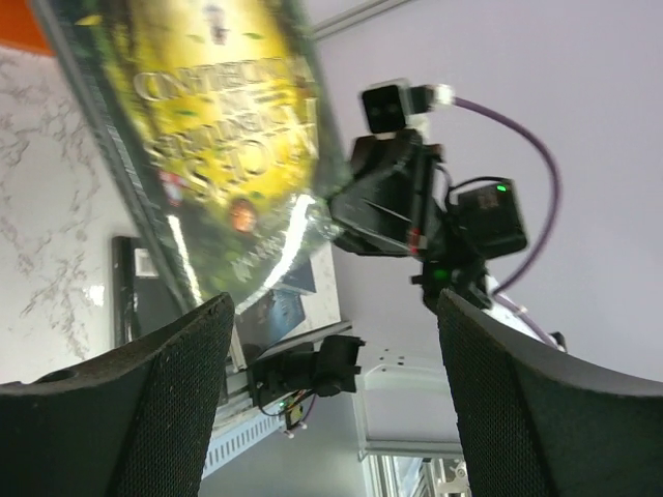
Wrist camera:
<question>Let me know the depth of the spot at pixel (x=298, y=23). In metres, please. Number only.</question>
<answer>0.233</answer>
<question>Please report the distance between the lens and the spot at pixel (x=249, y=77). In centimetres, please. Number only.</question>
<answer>20.9</answer>
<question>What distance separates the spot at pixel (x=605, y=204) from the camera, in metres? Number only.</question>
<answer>0.772</answer>
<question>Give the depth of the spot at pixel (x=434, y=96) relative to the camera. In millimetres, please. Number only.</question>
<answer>356</answer>
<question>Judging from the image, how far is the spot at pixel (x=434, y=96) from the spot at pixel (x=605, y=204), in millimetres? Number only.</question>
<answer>600</answer>
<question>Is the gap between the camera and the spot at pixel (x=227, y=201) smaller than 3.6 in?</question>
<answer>No.</answer>
